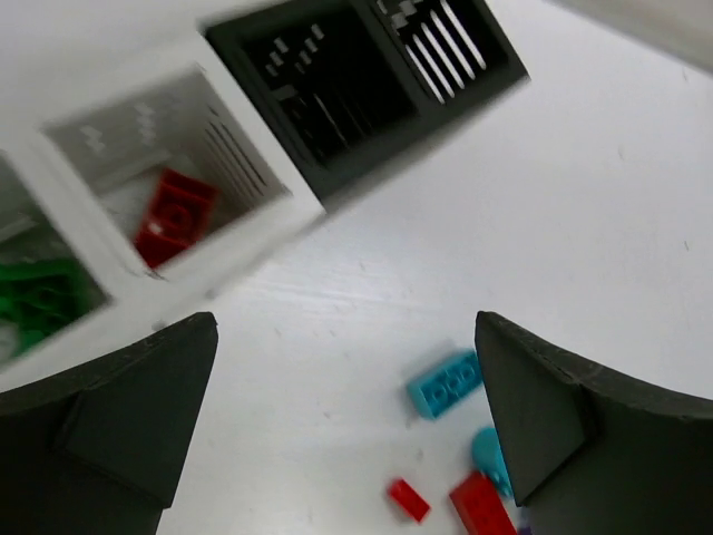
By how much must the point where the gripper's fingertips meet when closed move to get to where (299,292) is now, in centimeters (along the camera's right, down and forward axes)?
(-4.1, -0.2, 19.2)

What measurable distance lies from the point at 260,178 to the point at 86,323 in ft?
0.354

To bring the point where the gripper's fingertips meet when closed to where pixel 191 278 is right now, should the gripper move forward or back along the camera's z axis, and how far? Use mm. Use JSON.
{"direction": "forward", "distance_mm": 41}

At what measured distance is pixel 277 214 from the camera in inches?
8.32

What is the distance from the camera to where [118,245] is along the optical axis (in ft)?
0.592

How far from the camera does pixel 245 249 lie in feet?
0.664

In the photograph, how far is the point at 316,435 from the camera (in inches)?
12.89

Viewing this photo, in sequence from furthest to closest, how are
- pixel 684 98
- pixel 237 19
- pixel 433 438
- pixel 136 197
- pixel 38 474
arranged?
pixel 684 98, pixel 433 438, pixel 136 197, pixel 237 19, pixel 38 474

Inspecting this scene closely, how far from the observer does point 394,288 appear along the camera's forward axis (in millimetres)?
376

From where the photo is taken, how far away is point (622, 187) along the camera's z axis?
0.522m

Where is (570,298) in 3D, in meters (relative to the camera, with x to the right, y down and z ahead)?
(0.221, 0.026, 0.454)

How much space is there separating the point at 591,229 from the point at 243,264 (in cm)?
42.5

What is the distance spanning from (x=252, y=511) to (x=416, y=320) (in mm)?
192

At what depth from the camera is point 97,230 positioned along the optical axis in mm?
179

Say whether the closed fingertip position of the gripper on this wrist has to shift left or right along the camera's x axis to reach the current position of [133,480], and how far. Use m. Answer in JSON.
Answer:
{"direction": "left", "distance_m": 0.045}

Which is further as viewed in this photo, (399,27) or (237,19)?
(399,27)

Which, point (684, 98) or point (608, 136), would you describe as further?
point (684, 98)

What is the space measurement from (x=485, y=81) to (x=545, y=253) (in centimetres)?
22.8

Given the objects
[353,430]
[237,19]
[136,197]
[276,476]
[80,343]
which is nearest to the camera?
[80,343]

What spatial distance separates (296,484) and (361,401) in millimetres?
76

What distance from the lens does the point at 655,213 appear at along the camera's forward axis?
1.766 feet

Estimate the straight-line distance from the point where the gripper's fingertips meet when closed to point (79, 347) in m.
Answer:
0.106

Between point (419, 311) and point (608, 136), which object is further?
point (608, 136)

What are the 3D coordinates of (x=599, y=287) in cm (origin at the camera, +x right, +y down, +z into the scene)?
(26.3, 1.4, 47.4)

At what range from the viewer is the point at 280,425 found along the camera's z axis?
0.318 m

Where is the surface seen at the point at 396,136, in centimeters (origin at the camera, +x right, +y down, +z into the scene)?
(2.1, -7.7, 24.6)
